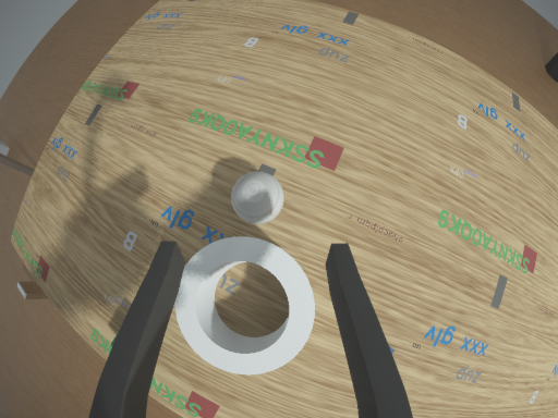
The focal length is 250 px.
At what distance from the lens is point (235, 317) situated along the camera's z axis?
0.741 feet

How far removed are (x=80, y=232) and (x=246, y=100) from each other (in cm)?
28.0

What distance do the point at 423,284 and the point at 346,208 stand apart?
11.4cm

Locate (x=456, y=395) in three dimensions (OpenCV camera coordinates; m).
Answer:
(0.207, 0.218, 0.181)

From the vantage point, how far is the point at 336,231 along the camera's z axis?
23.7cm

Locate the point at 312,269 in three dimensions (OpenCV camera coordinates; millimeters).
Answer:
(31, 57, 231)

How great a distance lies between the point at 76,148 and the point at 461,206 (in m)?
0.533

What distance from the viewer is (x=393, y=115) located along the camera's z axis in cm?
25.9

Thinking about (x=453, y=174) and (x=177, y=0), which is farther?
(x=177, y=0)

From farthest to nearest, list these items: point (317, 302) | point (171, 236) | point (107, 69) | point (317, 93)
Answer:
point (107, 69) → point (317, 93) → point (171, 236) → point (317, 302)

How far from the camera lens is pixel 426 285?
21.6 cm

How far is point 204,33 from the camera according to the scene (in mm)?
318

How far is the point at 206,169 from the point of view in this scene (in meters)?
0.262

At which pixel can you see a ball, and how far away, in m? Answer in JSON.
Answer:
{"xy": [257, 197], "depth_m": 0.201}

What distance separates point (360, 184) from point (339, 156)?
0.121 ft

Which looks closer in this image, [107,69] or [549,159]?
[549,159]

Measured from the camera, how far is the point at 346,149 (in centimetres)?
25.4

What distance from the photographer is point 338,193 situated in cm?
24.5
